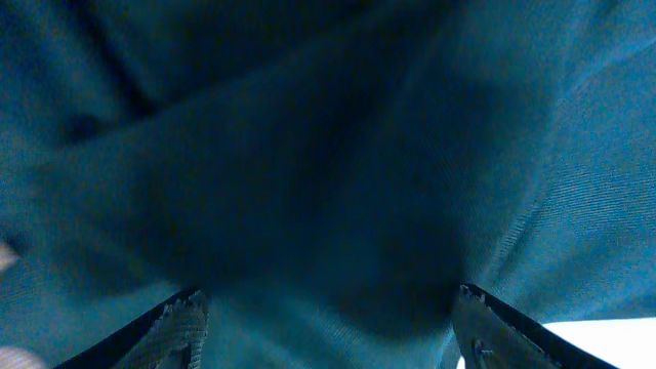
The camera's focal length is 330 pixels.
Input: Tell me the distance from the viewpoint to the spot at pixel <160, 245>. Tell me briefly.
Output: Depth: 113 mm.
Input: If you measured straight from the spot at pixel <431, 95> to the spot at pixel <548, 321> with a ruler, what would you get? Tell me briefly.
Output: The distance is about 90 mm.
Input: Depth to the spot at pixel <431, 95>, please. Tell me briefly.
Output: About 91 mm.
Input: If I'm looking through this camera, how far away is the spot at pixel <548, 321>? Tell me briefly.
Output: Somewhere near 115 mm.
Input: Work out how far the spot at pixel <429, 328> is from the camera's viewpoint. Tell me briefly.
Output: Approximately 112 mm.
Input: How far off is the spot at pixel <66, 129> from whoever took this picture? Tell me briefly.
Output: It's roughly 106 mm from the lens.
